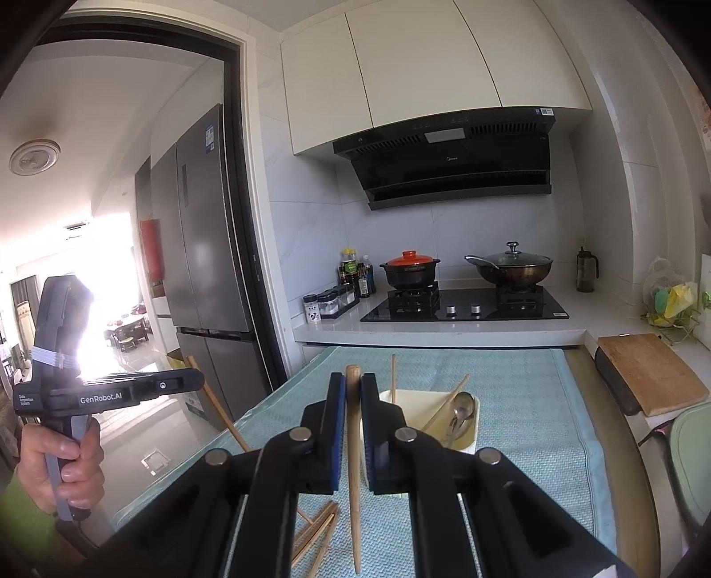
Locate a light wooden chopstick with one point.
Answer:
[354, 467]

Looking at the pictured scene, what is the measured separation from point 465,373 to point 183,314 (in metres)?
1.46

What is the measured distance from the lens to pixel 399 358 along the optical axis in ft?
2.58

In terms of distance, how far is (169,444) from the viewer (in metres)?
1.66

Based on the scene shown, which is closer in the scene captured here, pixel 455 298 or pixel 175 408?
pixel 455 298

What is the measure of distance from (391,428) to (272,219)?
98.2 cm

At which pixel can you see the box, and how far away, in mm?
(467,438), 308 mm

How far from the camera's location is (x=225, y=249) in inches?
40.28

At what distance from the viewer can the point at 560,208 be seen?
0.92 meters

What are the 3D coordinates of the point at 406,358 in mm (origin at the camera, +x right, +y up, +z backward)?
(161, -148, -781)

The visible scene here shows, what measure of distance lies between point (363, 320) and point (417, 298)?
23.8 centimetres

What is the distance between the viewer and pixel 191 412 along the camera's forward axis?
1.95 metres

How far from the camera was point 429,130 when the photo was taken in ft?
2.69

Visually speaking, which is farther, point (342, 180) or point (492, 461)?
point (342, 180)

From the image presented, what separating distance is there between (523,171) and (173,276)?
1.84 m

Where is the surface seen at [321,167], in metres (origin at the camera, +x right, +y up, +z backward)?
(-0.148, 0.706, -1.247)

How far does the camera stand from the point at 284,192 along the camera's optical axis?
100.4cm

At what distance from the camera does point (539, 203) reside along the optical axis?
0.97m

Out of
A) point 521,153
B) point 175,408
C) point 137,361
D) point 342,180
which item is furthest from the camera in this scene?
point 137,361

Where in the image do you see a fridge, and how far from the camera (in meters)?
[209, 240], 1.065 meters
